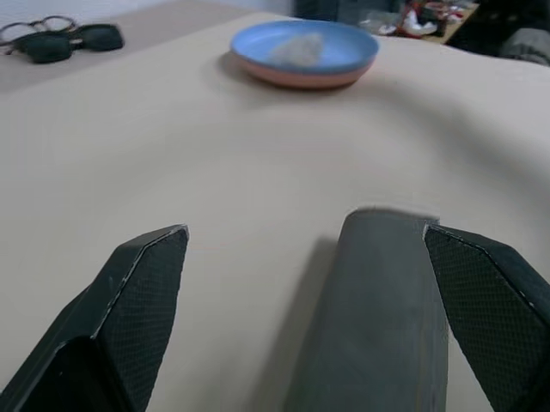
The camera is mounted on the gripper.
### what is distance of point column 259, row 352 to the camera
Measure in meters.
0.166 m, roughly.

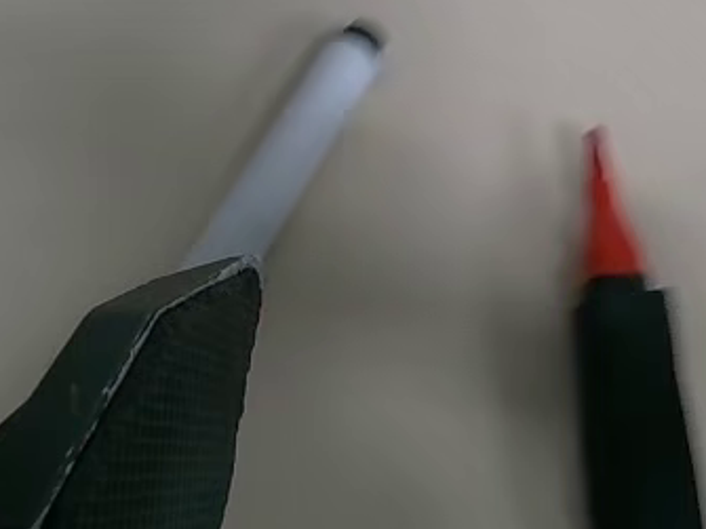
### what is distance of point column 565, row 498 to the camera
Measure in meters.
0.120 m, roughly.

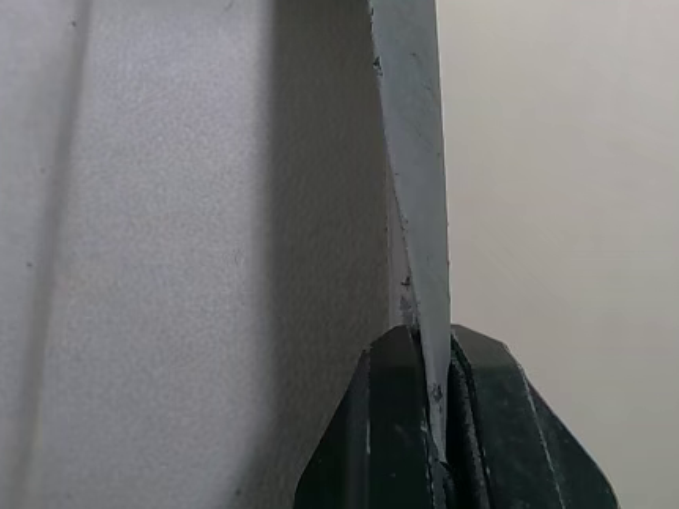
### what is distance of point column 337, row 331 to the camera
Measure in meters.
0.106 m, roughly.

